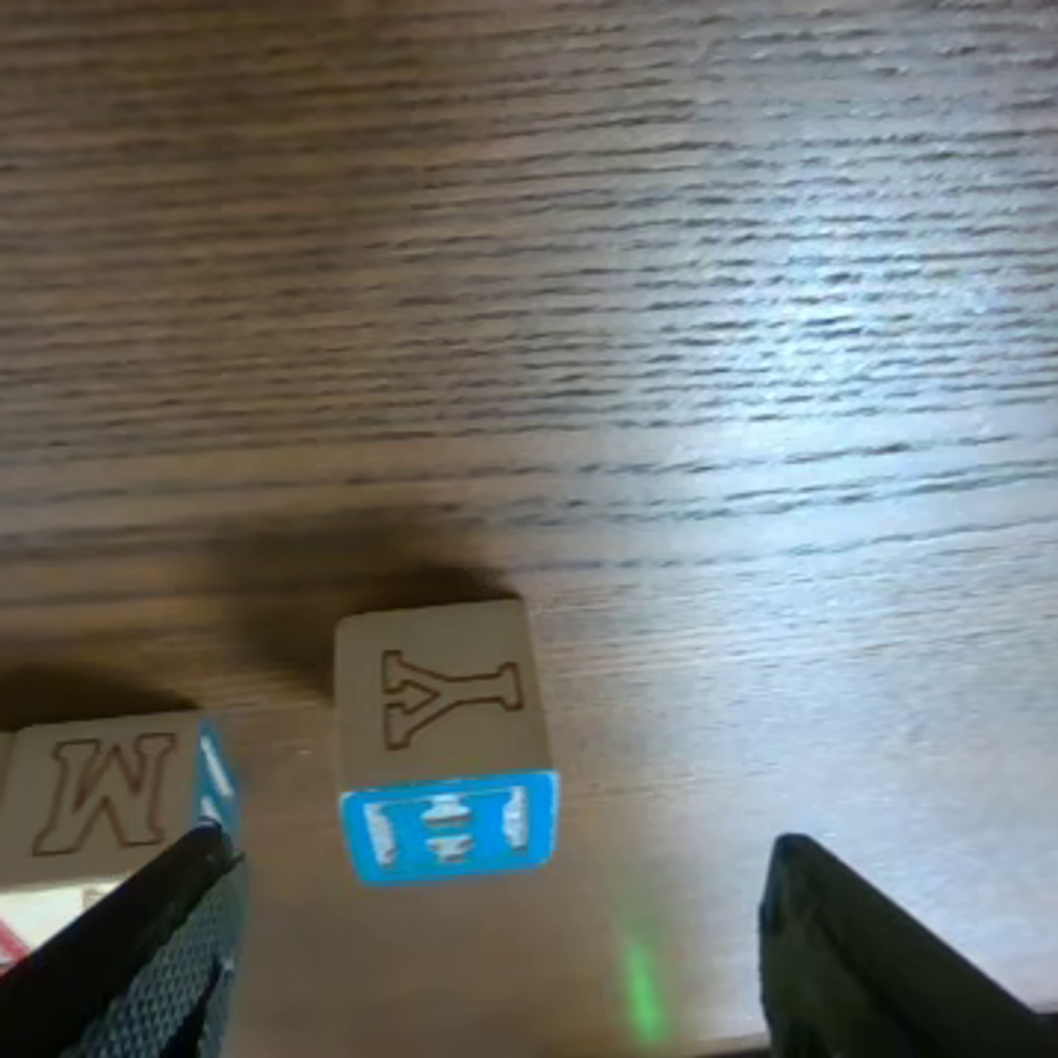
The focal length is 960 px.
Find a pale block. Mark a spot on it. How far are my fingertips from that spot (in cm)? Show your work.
Where the fingertips would meet: at (494, 880), depth ≈ 9.5 cm
Pale block: at (450, 781), depth ≈ 12.5 cm
Forward = object depth - fingertip depth = 12.5 - 9.5 = 3.0 cm
Right of the fingertips ≈ -0.6 cm
Down from the fingertips ≈ -0.2 cm
Straight-line distance = √(forward² + right² + down²) = √(3.0² + (-0.6)² + (-0.2)²) = 3.1 cm
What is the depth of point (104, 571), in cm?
13.7
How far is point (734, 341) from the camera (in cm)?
12.1
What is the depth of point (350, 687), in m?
0.138
